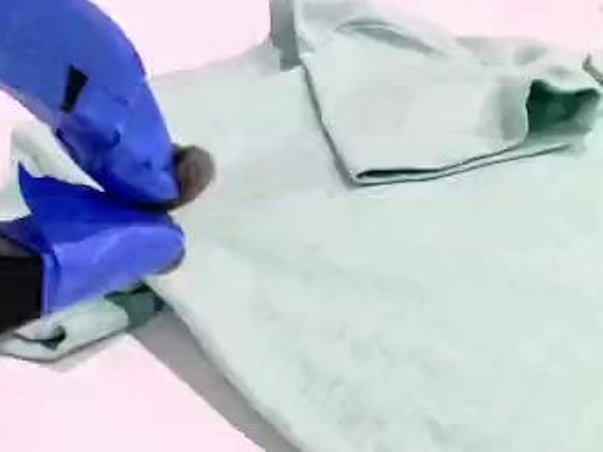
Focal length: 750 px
For this image, is point <486, 160> less than 50 centimeters away from the camera? Answer yes or no.
=> yes
Give me the range from the camera to point <586, 129>. Report lengths in cm.
=> 23.7 centimeters
Along the viewing direction, how far away is point <589, 27> (cm)?
=> 32.5 centimeters
Distance of point <545, 120> from the lens (cm)?
=> 24.5 centimeters
